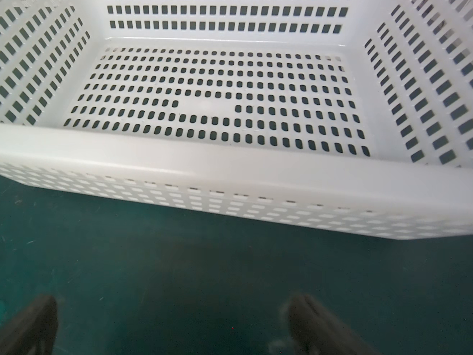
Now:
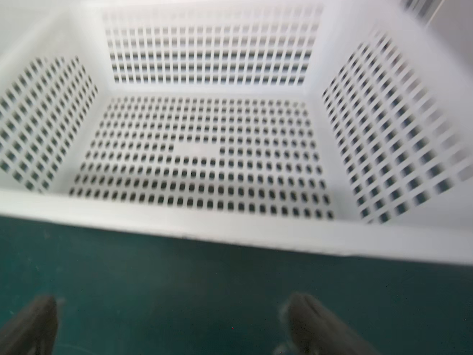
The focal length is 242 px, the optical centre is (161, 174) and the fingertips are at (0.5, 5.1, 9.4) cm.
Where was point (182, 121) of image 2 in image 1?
[189, 74]
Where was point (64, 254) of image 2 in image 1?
[39, 225]
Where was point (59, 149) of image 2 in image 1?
[37, 98]
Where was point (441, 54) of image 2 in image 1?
out of view
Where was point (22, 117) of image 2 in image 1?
out of view
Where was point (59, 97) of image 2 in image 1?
[39, 33]
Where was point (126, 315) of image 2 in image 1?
[110, 303]
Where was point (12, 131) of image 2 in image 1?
out of view
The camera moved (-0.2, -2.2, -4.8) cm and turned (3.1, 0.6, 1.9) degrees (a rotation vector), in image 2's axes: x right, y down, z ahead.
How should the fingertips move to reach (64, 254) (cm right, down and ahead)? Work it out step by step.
Same point in image 1: (39, 225)
Lens distortion: small
Without the rotation = (39, 225) rotated by (-3.1, -0.6, -1.9) degrees = (36, 243)
Parallax in x = 36 - 64 = -28 px
Pixels from centre = 36 - 161 = -125 px
Depth = (focal length * move right - pixels from centre * move ahead) / parallax = (242 * (-0.2) - (-125) * (-4.8)) / (-28) = (-48.4 - 600) / (-28) = -648.4 / (-28) = 23.2 cm
Right of the camera ~ -9.2 cm
Down from the camera ~ 7.1 cm
Offset = (right, down, depth) - fingertips = (-9.2, 7.1, 23.2) - (0.5, 5.1, 9.4) = (-9.7, 2.0, 13.8) cm
Would the fingertips close on that exact spot? no
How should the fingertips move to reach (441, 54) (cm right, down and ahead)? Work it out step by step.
Same point in image 1: out of view, so can't triangulate
Depth by eye ~ 17.2 cm
Right of the camera ~ 20.0 cm
Down from the camera ~ -8.0 cm
Offset = (right, down, depth) - fingertips = (20.0, -8.0, 17.2) - (0.5, 5.1, 9.4) = (19.5, -13.1, 7.8) cm
Would the fingertips close on that exact spot? no
